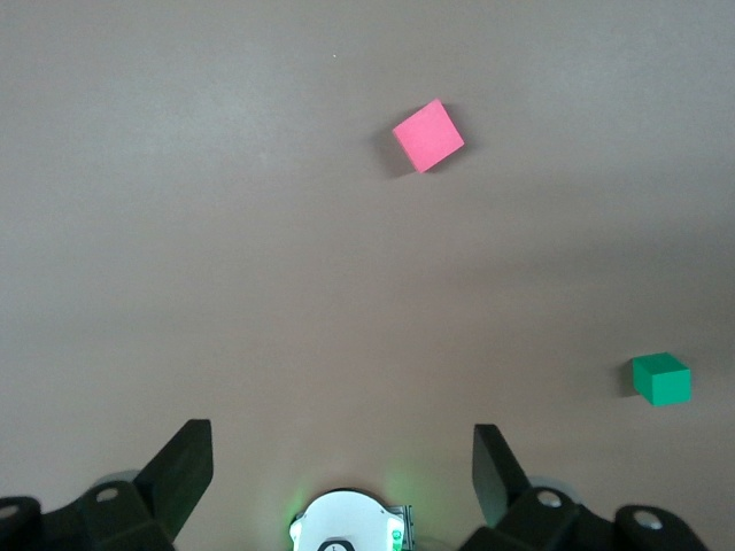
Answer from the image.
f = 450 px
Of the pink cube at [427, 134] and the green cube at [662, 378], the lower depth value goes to the pink cube.
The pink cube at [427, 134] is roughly 6.1 cm across.
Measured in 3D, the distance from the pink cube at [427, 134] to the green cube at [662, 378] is 44.7 cm.
